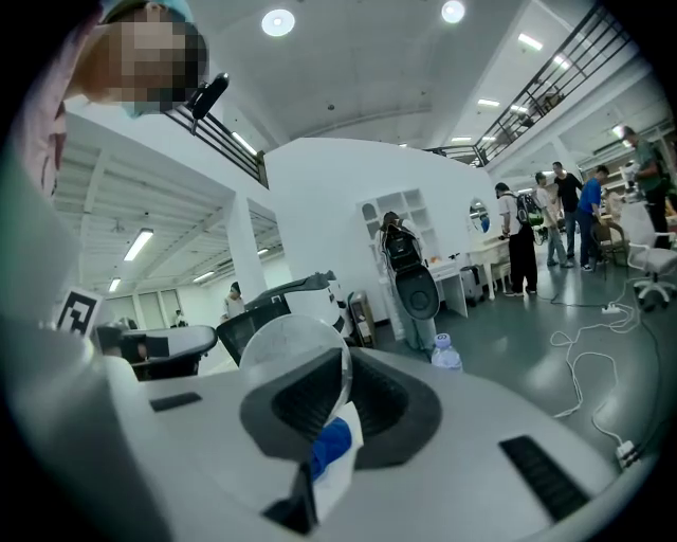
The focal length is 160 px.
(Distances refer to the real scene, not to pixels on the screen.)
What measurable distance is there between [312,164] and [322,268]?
1.768 meters

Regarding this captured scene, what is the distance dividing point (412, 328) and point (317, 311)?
100.1 centimetres

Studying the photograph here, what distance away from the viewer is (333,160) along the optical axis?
2344mm

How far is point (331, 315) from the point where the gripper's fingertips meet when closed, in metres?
1.137

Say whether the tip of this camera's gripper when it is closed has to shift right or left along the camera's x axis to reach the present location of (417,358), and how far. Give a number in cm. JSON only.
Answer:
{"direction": "right", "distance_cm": 71.8}

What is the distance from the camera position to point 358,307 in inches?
68.40

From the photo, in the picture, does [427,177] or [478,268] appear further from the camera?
[427,177]

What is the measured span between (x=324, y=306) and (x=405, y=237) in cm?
89.3

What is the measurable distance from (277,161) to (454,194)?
10.251ft

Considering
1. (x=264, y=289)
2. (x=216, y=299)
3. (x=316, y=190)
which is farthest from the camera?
(x=216, y=299)

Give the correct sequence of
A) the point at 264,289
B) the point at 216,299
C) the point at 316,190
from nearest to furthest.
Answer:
the point at 264,289
the point at 316,190
the point at 216,299

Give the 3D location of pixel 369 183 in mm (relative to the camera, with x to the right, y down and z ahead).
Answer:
(382, -1318, 2286)

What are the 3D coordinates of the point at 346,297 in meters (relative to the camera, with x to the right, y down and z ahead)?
(0.021, 0.443, 2.353)

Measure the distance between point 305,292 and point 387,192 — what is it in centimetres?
200.4

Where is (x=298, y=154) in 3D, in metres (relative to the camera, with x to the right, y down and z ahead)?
(-0.823, -2.036, 2.412)

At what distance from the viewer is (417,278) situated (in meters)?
1.250

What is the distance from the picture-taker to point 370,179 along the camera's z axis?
2.283 meters

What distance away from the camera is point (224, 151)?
1.680 metres

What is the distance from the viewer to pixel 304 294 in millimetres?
1097

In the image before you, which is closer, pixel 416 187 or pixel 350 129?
pixel 416 187

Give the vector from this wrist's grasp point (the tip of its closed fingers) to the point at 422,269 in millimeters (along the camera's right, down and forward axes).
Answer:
(645, -45, 1128)

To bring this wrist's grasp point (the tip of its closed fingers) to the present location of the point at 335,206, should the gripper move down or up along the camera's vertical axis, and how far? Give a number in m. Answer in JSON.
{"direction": "up", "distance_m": 1.002}

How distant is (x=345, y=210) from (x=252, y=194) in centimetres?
137.8

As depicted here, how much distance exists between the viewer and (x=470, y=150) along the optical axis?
12.088 ft

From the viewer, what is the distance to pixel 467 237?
2173 millimetres

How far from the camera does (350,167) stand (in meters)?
2.314
